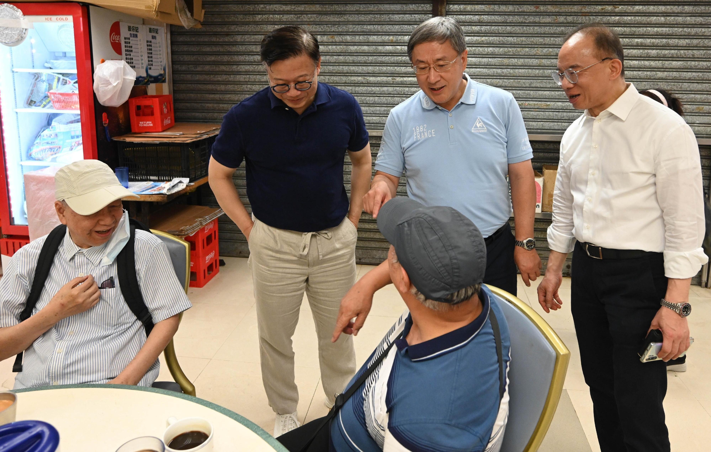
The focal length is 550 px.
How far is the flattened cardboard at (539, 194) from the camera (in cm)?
443.8
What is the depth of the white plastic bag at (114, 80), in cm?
384.6
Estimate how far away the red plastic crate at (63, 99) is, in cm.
403.9
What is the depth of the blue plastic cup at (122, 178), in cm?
395.9
